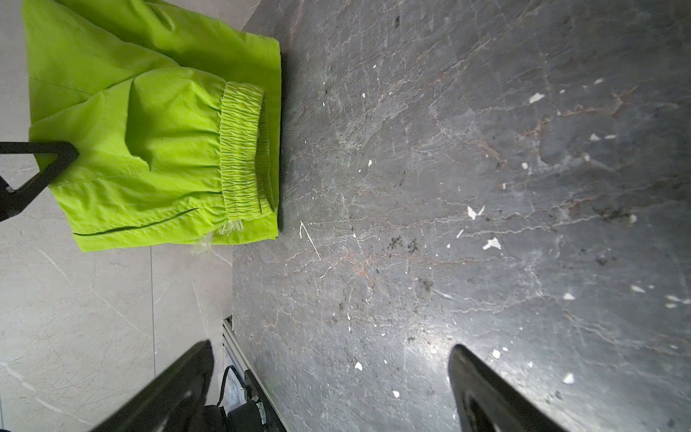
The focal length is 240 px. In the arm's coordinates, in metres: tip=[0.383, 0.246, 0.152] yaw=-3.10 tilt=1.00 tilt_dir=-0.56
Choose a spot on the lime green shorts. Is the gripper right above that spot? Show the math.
Lime green shorts: at (154, 87)
Going straight down, the gripper lands at: (474, 290)
Error right in the picture ≈ -0.254 m
Error up in the picture ≈ 0.190 m
Picture right, in the arm's axes = (cos(yaw), sin(yaw)) = (cos(-3.10), sin(-3.10)) = (-0.999, -0.042)
Picture up, in the arm's axes = (-sin(yaw), cos(yaw)) = (0.042, -0.999)
Move = error right × picture right + error up × picture up = -0.254 × (-0.999, -0.042) + 0.190 × (0.042, -0.999) = (0.262, -0.179) m
Target = tip + move = (0.383, 0.246) + (0.262, -0.179) = (0.645, 0.067) m
Length of the move = √(0.262² + (-0.179)²) = 0.317 m
Lined up (within 0.02 m)? 0.317 ≥ 0.02, so no
